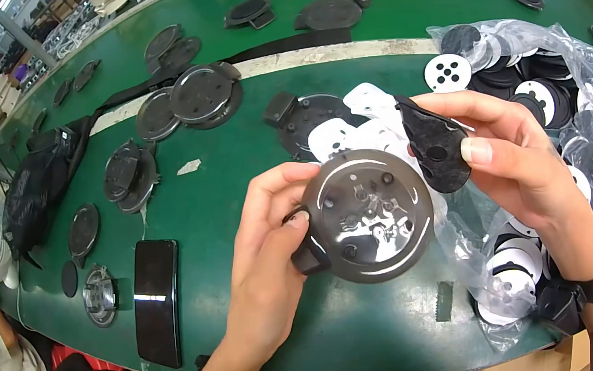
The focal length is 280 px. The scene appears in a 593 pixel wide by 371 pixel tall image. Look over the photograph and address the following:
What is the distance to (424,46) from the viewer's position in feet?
1.112

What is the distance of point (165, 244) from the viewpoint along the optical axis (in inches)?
12.10

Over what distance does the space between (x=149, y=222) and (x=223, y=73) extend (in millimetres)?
223

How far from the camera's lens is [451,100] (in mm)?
141

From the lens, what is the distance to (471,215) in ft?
0.719

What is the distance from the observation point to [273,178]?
0.179m

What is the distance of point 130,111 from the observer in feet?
1.397

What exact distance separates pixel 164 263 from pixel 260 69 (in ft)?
0.946

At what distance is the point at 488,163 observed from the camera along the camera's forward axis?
113 millimetres

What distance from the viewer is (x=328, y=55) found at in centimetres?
36.1

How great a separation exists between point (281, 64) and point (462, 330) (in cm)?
39.7

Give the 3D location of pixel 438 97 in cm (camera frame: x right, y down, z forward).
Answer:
(8.0, -5.3, 14.2)

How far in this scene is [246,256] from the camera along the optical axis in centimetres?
16.0

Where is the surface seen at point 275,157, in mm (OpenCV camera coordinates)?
(-25, -32, 323)

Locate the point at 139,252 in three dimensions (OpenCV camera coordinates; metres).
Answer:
(-0.206, 0.081, 0.315)

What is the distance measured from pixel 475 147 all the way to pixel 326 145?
7.27 inches
